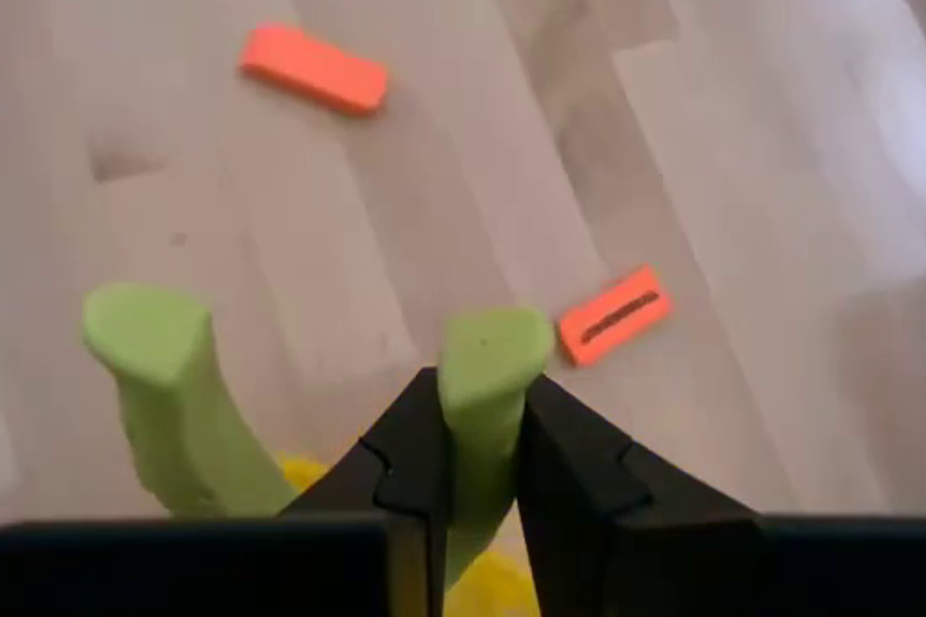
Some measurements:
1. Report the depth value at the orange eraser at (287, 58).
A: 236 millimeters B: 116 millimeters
A
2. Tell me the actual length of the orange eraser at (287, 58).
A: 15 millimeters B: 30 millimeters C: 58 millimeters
C
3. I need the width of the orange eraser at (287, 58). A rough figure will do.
22 millimeters
